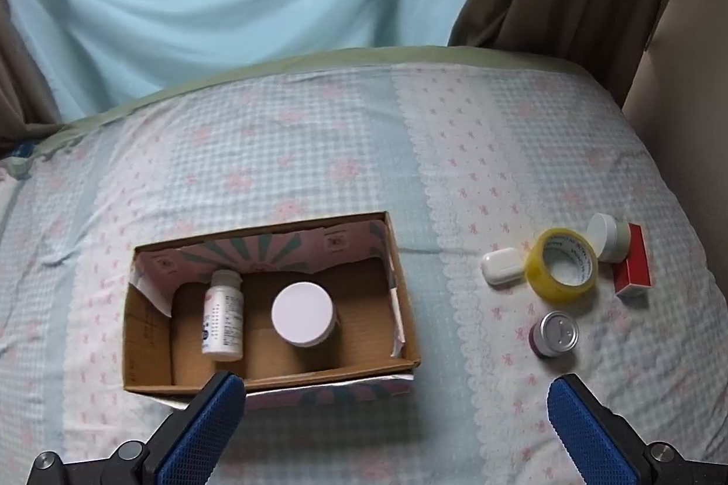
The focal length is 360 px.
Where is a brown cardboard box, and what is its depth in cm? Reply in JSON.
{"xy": [373, 335], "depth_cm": 42.0}
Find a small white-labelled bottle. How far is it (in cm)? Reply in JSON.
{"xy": [223, 296], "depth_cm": 38.8}
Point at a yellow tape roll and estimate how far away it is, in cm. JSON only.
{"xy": [562, 259], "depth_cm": 47.9}
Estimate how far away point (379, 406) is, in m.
0.391
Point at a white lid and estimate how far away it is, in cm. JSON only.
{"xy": [302, 309], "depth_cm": 37.7}
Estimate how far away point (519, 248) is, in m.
0.483
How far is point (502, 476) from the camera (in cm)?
35.5
